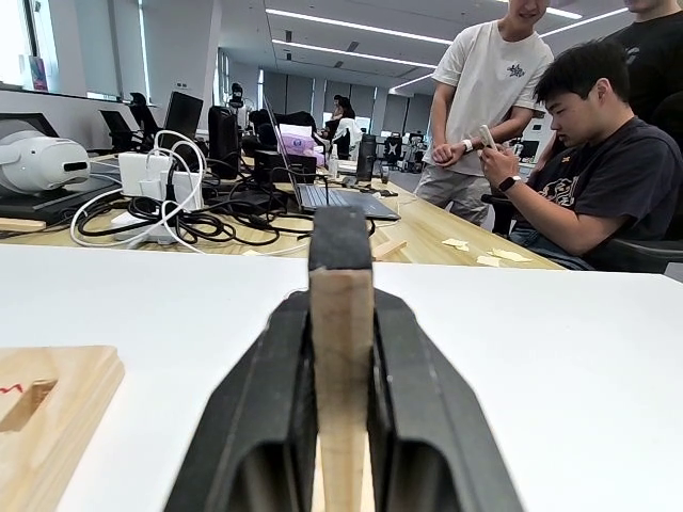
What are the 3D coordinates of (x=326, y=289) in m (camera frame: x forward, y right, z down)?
(0.066, -0.003, 0.003)

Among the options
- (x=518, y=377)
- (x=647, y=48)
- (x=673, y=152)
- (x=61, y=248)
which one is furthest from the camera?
(x=647, y=48)

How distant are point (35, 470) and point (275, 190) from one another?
745 millimetres

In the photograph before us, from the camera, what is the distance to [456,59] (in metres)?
1.365

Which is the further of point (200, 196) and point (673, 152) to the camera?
point (673, 152)

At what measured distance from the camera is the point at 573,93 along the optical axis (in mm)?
912

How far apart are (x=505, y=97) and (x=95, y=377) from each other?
1.607m

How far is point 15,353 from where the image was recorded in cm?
19.4

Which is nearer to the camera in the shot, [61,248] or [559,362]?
[559,362]

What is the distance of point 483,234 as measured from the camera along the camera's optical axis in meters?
0.763

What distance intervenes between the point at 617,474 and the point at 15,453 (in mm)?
322

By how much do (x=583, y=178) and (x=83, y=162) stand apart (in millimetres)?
1224

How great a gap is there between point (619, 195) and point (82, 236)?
1145 mm

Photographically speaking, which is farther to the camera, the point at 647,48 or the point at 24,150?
the point at 647,48

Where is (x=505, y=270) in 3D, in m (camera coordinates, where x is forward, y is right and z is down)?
(0.523, 0.265, -0.007)

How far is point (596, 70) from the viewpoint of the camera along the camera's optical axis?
875mm

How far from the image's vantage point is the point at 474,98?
1359mm

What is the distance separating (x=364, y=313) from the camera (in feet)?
0.222

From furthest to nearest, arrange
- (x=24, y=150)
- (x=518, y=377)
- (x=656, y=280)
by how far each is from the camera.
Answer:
(x=656, y=280), (x=24, y=150), (x=518, y=377)

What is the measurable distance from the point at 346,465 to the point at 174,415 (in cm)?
15.1

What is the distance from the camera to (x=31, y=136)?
0.500m

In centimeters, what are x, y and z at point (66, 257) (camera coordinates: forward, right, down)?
(36.8, -31.3, -2.0)

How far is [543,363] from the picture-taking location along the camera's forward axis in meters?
0.296
